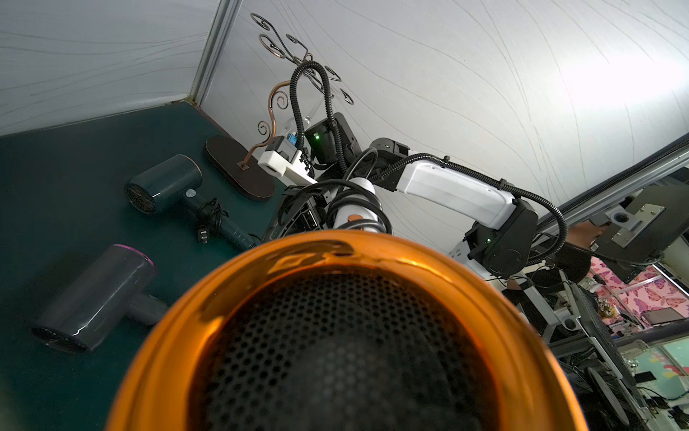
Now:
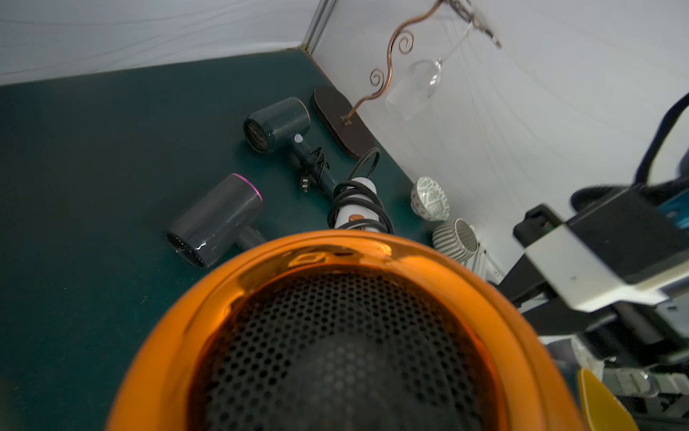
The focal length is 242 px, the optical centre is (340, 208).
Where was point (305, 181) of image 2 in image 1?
[203, 233]
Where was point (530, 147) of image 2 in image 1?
hidden
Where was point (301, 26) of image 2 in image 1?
[185, 80]
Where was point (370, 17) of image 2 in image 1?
[252, 74]
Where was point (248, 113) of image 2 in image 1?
[129, 177]
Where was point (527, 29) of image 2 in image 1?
[373, 88]
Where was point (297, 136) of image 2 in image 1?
[189, 191]
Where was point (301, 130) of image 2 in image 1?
[193, 185]
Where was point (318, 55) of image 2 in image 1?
[207, 106]
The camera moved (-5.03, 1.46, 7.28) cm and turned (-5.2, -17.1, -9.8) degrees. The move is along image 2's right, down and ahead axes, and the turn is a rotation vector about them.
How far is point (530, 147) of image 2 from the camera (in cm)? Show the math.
In image 1: hidden, so can't triangulate
Depth by eye ~ 56.3 cm
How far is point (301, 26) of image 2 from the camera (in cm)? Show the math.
In image 1: (185, 80)
Lens distortion: small, but non-square pixels can throw off triangulation
Depth by eye ~ 65.5 cm
